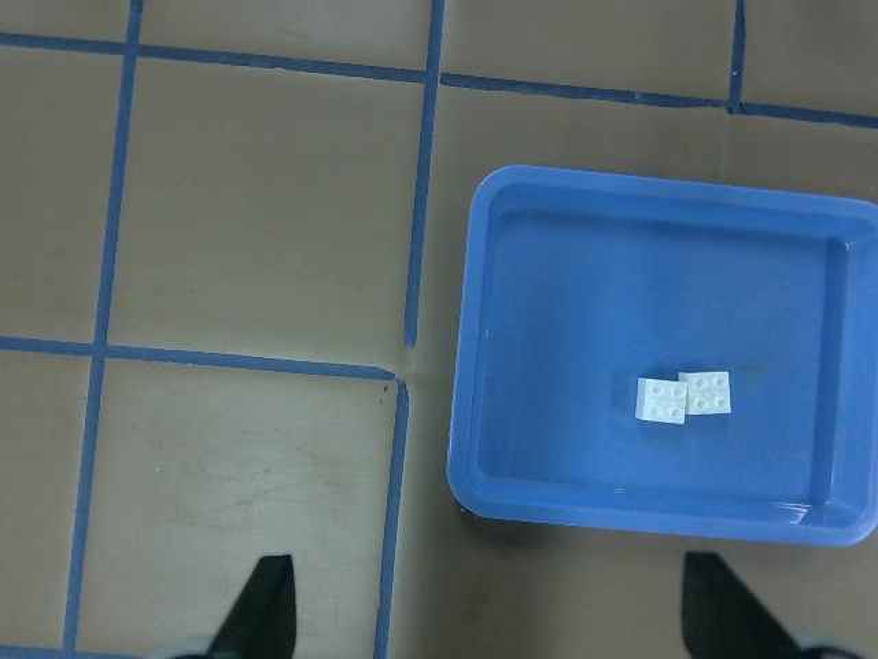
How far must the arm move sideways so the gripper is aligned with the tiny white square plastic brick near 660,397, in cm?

right by 15.5 cm

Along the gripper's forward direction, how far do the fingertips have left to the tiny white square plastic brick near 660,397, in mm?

327 mm

